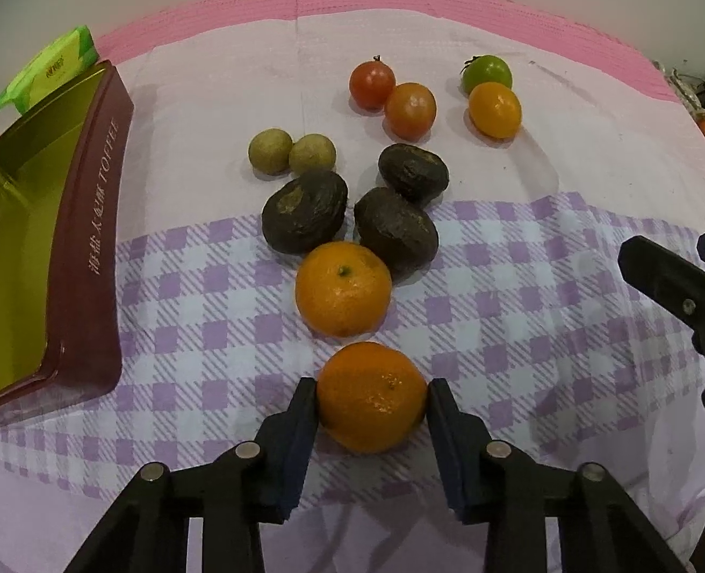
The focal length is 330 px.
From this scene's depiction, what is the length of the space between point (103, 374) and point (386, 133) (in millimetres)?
200

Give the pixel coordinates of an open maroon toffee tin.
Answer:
[91, 237]

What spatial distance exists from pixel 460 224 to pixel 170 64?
0.951 feet

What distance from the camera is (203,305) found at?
14.3 centimetres

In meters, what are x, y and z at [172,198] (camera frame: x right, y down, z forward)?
(-0.103, -0.050, 0.164)

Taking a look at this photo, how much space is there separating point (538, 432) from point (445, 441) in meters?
0.081

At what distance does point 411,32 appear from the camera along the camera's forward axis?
235 millimetres

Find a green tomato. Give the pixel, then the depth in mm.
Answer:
(488, 73), 178 mm

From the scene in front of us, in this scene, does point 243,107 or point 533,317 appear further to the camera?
point 243,107

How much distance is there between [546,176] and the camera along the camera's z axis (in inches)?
6.68

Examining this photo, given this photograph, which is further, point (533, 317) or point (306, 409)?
point (533, 317)

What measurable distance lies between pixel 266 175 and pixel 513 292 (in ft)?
0.469

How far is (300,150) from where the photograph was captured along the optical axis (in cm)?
15.3

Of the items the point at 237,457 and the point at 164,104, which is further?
the point at 164,104

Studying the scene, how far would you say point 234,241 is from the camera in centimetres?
15.5

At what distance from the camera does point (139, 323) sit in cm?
13.8

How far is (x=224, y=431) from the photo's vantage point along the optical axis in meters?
0.124

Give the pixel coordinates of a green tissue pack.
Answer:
(45, 74)

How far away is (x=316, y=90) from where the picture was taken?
19.9cm

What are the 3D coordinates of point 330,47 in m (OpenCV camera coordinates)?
(-0.022, -0.198, 0.222)
